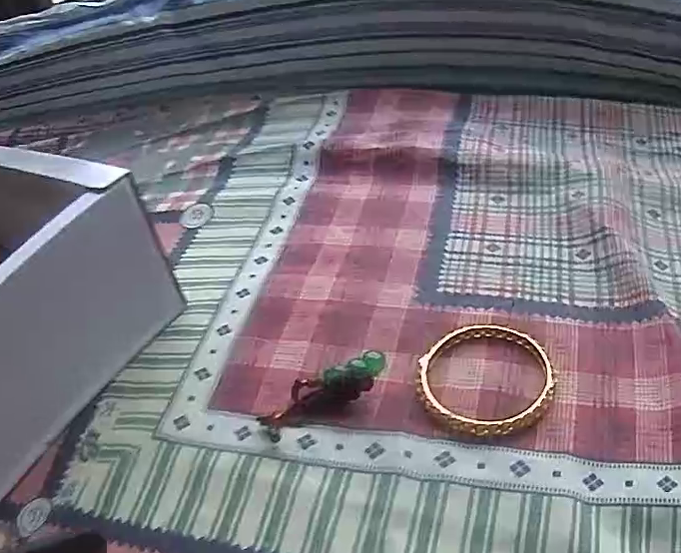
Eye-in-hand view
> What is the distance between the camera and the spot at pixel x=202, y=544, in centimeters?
roughly 24.4 centimeters
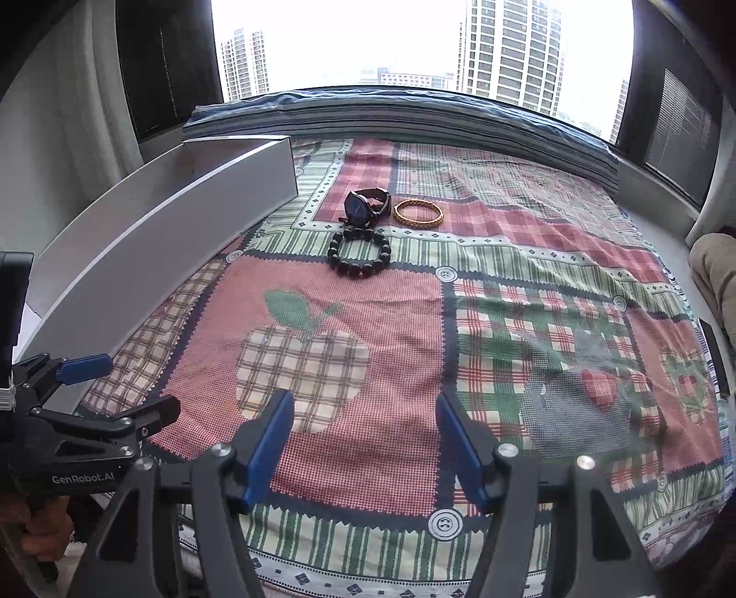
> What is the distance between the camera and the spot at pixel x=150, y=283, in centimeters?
roughly 24.1 centimeters
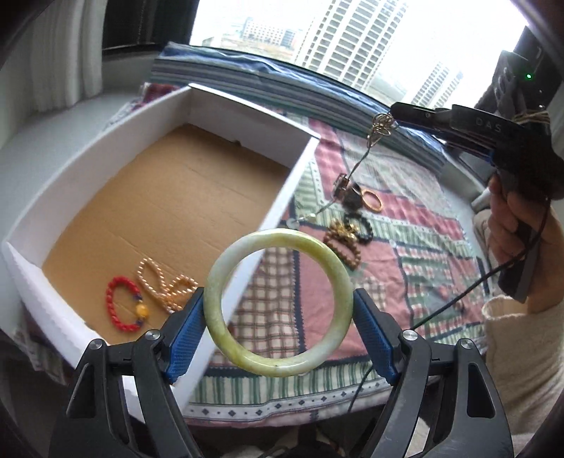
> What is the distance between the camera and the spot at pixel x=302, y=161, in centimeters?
roughly 32.2 centimeters
